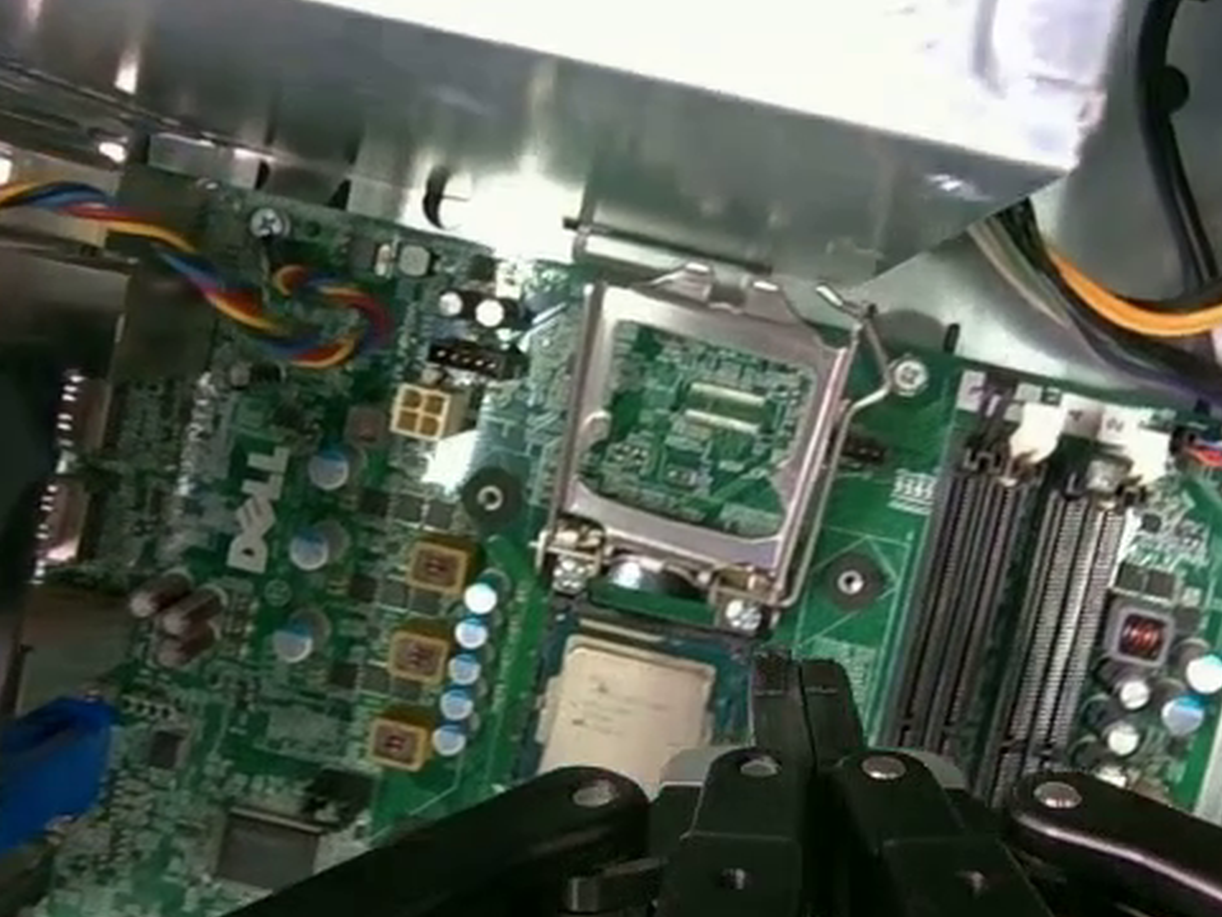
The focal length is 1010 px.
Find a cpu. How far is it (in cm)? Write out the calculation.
Location: (627, 711)
Edges: (547, 692), (713, 730)
Span in pixels = sqrt((713 - 547)^2 + (730 - 692)^2) = 170 px
Actual span: about 3.4 cm
Depth = focal length * actual span / span in pixels = 1010 * 3.4 / 170 = 20.2 cm
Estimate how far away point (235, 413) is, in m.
0.205
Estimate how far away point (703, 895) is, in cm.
8.4
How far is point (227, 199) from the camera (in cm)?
20.3
